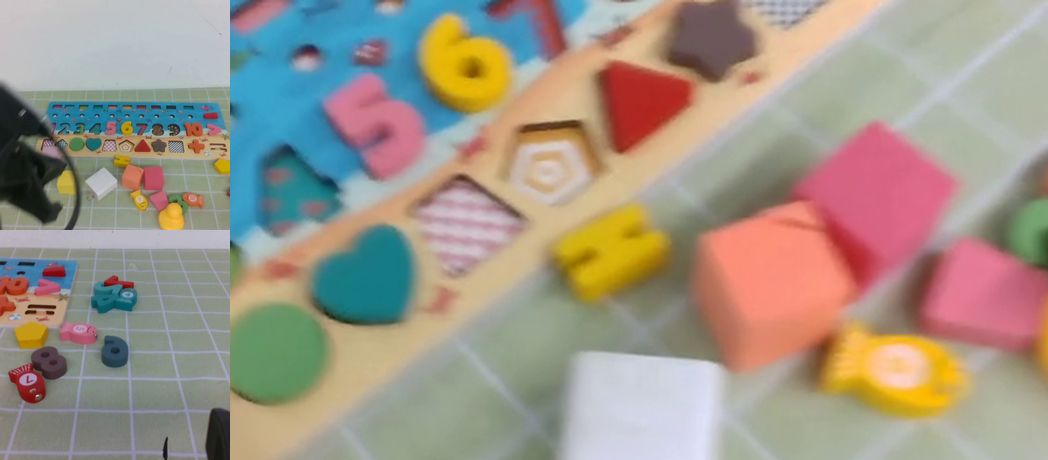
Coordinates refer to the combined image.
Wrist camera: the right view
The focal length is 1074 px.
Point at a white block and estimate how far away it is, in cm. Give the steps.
Location: (636, 437)
Edges: (560, 440), (717, 453)
Span in the image = √((717 − 560)² + (453 − 440)²) = 158 px
Actual span ≈ 4.7 cm
Depth = focal length × actual span ÷ span in the image = 1074 × 4.7 ÷ 158 = 31.9 cm
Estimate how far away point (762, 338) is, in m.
0.328
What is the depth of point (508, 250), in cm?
38.4
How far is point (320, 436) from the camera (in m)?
0.357
